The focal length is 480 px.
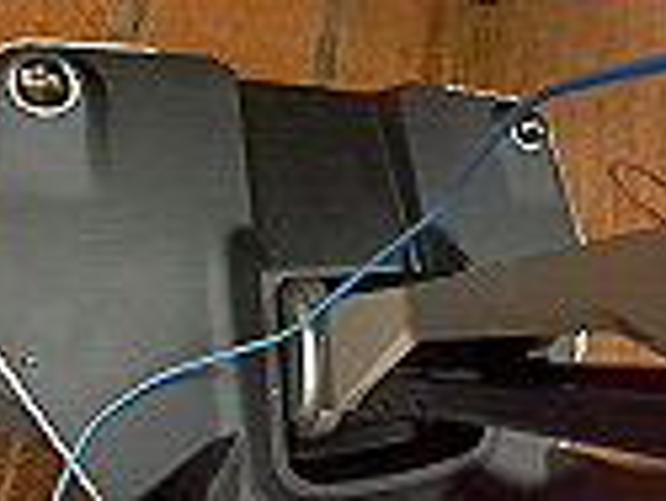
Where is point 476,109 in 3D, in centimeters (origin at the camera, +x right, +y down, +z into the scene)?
(17.6, -17.4, 60.1)

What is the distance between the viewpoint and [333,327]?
319mm

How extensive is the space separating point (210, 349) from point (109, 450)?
3.93 inches

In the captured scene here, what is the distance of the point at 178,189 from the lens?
0.423 meters

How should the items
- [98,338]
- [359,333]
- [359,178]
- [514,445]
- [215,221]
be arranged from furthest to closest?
[359,178], [514,445], [215,221], [98,338], [359,333]

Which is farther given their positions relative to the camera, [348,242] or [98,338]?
[348,242]

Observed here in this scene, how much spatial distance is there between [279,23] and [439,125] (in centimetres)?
41.0

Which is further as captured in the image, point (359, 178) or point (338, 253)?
point (359, 178)

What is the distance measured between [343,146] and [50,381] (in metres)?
0.369

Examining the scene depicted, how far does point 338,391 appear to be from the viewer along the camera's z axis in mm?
316

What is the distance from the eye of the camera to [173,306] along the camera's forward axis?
0.388 meters

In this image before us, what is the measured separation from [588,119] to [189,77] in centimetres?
94.2

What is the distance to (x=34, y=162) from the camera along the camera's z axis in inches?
15.23

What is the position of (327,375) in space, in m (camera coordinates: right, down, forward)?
(-0.004, 0.084, 0.325)

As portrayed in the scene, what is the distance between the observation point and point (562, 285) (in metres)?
0.187

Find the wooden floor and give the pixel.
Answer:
(269, 39)

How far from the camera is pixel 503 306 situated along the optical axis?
8.28 inches

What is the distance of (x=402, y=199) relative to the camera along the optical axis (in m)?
0.545
